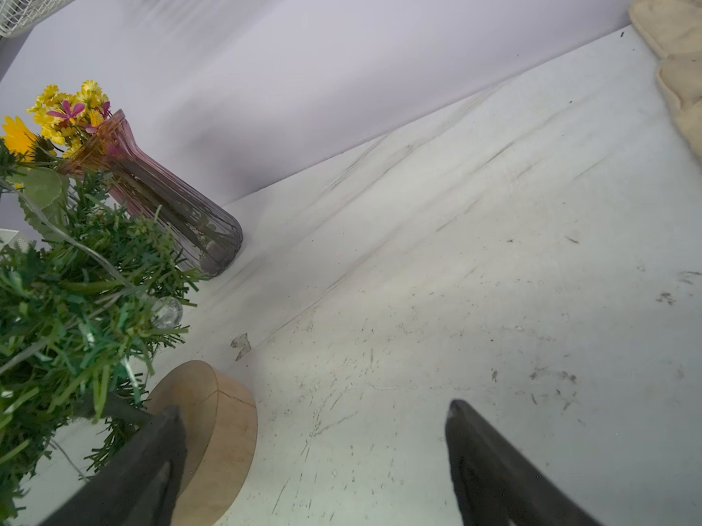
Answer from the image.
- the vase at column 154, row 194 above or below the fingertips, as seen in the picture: Above.
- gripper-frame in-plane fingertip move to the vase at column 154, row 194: Left: 20cm; down: 4cm.
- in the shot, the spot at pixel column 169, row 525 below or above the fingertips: Below.
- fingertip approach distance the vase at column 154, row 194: 31cm.
